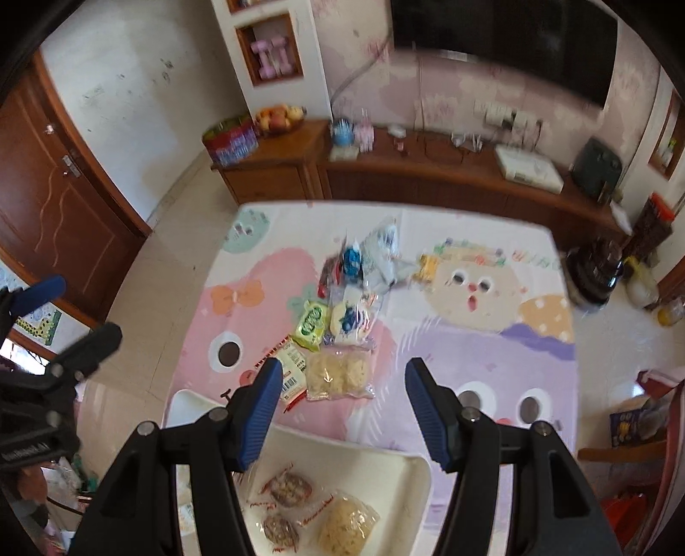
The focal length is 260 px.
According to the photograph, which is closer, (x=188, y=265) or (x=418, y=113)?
(x=418, y=113)

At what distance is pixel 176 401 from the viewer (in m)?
0.262

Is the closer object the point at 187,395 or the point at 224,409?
the point at 224,409

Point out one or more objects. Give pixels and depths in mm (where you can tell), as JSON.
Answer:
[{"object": "green packet", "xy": [312, 320], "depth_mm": 363}, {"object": "dark jar", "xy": [595, 265]}, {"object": "clear cracker packet", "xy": [338, 376]}, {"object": "tray", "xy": [385, 457], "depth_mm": 279}]

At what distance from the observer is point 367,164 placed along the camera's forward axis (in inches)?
40.76

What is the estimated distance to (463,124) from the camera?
104.4cm

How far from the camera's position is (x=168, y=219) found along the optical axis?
1672 mm

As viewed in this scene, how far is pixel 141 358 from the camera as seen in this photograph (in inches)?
44.51

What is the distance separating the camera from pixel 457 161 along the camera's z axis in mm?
988

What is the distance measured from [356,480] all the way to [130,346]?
1.597 metres

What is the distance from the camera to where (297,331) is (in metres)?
0.357

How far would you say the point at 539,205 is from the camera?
2.917 ft

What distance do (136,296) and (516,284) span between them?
1936mm

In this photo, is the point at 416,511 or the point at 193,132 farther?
the point at 193,132

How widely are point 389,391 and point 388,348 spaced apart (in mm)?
60

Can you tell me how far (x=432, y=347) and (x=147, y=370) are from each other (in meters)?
1.452

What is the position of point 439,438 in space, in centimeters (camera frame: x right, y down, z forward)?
(3.1, 4.7, 7.1)

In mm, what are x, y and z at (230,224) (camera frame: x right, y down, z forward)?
(-711, -441, 1491)
